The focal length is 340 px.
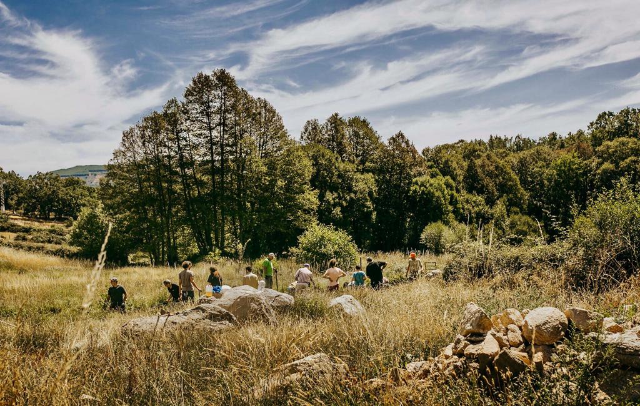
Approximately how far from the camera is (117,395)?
141 inches

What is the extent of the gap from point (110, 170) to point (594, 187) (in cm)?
5032

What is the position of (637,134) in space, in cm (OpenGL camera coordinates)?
(3933, 849, -4247)

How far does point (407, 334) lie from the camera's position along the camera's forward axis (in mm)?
4324

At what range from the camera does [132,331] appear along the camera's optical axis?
557cm

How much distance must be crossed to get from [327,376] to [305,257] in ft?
48.9

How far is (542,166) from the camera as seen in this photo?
157 feet

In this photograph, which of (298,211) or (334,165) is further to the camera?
(334,165)

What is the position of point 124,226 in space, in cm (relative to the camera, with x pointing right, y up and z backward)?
(-1708, -205, -2995)

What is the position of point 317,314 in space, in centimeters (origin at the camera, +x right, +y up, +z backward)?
(-5, -236, -723)

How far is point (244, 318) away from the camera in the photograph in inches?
261

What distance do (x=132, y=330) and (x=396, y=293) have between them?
529 cm

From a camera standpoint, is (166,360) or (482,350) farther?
(166,360)

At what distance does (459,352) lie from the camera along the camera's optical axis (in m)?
3.80

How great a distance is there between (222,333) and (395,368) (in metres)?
2.78

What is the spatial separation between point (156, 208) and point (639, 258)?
32.1 meters

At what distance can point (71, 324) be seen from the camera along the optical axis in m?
5.97

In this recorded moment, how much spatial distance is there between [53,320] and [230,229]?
2165 centimetres

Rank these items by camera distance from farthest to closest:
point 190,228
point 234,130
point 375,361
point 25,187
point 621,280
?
1. point 25,187
2. point 190,228
3. point 234,130
4. point 621,280
5. point 375,361

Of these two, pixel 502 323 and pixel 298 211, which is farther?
pixel 298 211

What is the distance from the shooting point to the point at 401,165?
124 feet

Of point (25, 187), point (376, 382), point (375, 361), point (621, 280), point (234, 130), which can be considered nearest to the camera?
point (376, 382)

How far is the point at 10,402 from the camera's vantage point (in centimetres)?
250
